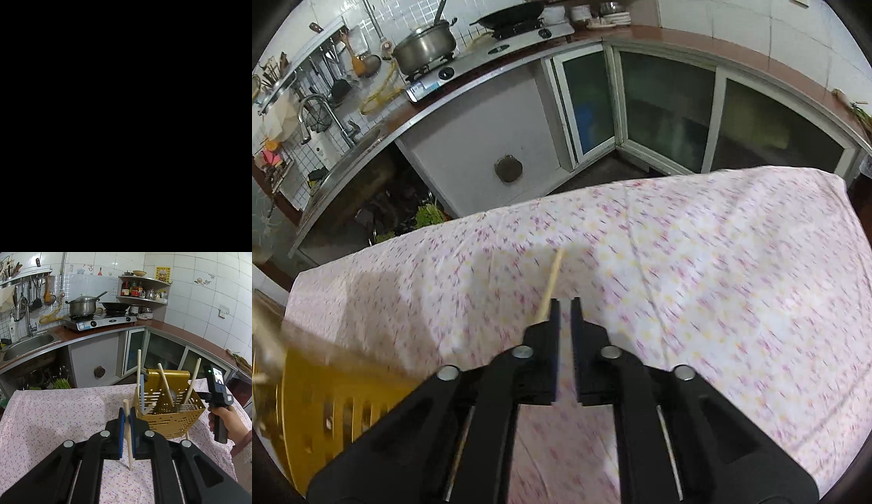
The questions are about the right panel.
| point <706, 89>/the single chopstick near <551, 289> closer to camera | The single chopstick near <551, 289> |
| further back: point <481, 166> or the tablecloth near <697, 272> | Point <481, 166> |
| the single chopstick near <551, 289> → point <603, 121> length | 115.7 cm |
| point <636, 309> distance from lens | 14.1 cm |
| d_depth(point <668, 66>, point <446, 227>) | 42.9 cm |
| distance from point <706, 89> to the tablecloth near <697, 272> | 84.1 cm |
